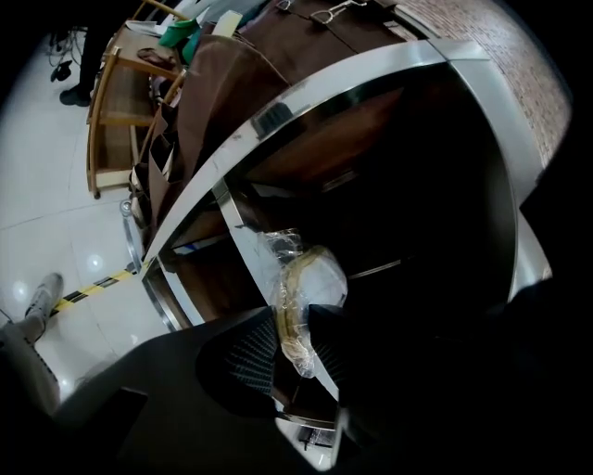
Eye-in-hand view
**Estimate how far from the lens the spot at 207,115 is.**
Approximately 9.5cm.

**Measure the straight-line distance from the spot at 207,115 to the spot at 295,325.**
Around 19.7cm.

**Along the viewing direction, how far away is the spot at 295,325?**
About 9.1cm.

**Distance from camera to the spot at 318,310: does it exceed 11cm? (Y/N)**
N.

